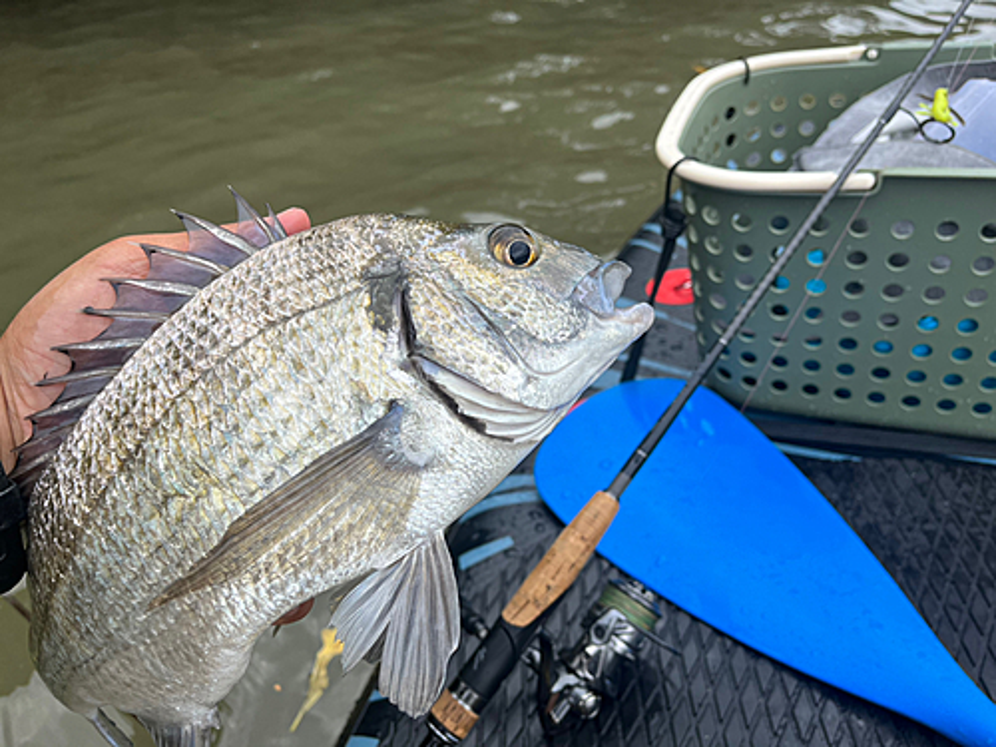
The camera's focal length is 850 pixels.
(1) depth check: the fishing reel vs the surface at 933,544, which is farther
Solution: surface at 933,544
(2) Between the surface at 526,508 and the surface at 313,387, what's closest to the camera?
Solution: surface at 313,387
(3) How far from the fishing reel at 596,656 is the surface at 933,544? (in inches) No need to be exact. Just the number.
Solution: 9
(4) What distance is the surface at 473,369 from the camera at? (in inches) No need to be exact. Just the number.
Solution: 13
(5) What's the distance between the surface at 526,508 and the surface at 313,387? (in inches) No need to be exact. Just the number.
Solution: 12
